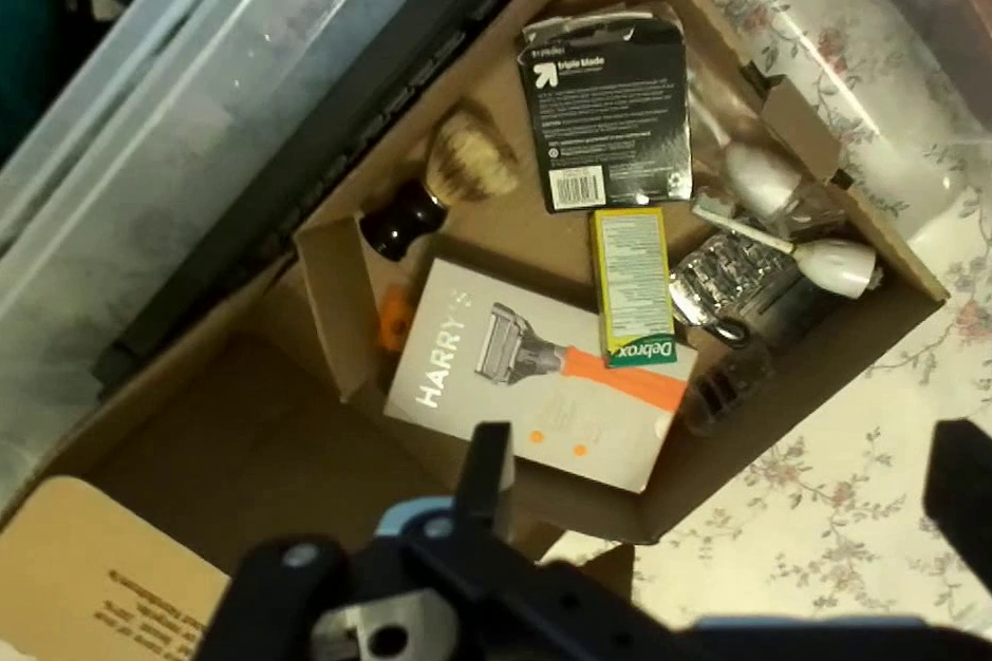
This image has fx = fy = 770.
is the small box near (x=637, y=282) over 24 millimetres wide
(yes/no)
Yes.
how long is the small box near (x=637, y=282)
~103 millimetres.
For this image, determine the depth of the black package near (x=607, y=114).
~476 millimetres.
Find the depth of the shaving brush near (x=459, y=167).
~476 millimetres.
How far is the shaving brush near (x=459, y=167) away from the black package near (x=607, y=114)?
~97 millimetres.
